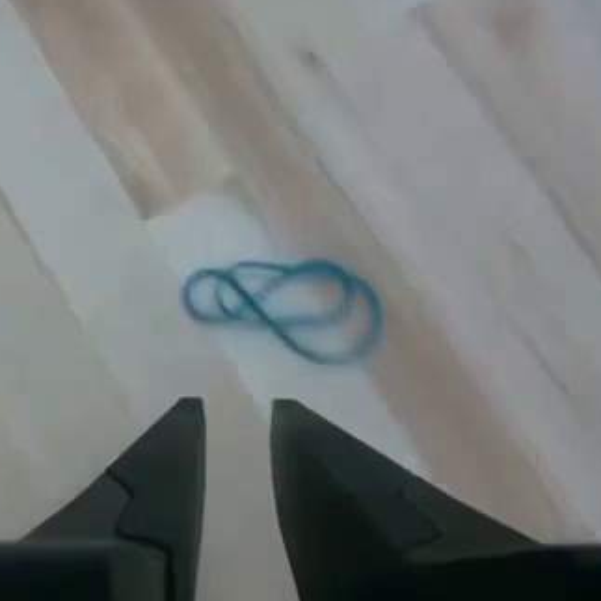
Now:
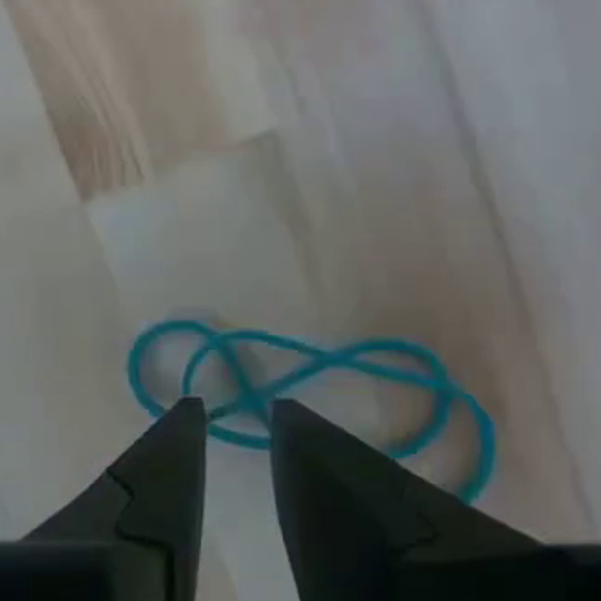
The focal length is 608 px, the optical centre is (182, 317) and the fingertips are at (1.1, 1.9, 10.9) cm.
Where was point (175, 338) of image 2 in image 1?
[204, 282]
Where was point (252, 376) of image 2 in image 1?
[248, 290]
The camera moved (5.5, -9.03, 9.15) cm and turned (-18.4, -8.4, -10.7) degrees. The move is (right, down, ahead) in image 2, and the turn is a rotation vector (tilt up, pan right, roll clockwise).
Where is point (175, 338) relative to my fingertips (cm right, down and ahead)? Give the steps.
Match in image 1: (204, 282)
Lens distortion: small
With the camera's turn undone = (204, 282) rotated by (18.4, 8.4, 10.7) degrees = (326, 88)
Shift in y = 88 − 338 = -250 px
Pixels from centre = 88 − 317 = -229 px
Depth = (focal length × move down − pixels from centre × move ahead) ÷ shift = (608 × (-9.03) − (-229) × 9.15) ÷ (-250) = (-5490.24 − (-2095.35)) ÷ (-250) = -3394.89 ÷ (-250) = 13.6 cm
Right of the camera = (x − centre x) × depth ÷ focal length = (175 − 182) × 13.6 ÷ 608 = -0.2 cm
Down from the camera = (y − centre y) × depth ÷ focal length = (338 − 317) × 13.6 ÷ 608 = 0.5 cm
Offset = (right, down, depth) − fingertips = (-0.2, 0.5, 13.6) − (1.1, 1.9, 10.9) = (-1.3, -1.4, 2.7) cm
Between the fingers? no
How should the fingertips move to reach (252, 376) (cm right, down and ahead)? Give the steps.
Match in image 1: (248, 290)
Lens distortion: small
With the camera's turn undone = (248, 290) rotated by (18.4, 8.4, 10.7) degrees = (372, 105)
Shift in y = 105 − 376 = -271 px
Pixels from centre = 105 − 317 = -212 px
Depth = (focal length × move down − pixels from centre × move ahead) ÷ shift = (608 × (-9.03) − (-212) × 9.15) ÷ (-271) = (-5490.24 − (-1939.8)) ÷ (-271) = -3550.44 ÷ (-271) = 13.1 cm
Right of the camera = (x − centre x) × depth ÷ focal length = (252 − 182) × 13.1 ÷ 608 = 1.5 cm
Down from the camera = (y − centre y) × depth ÷ focal length = (376 − 317) × 13.1 ÷ 608 = 1.3 cm
Offset = (right, down, depth) − fingertips = (1.5, 1.3, 13.1) − (1.1, 1.9, 10.9) = (0.4, -0.6, 2.2) cm
Between the fingers? no
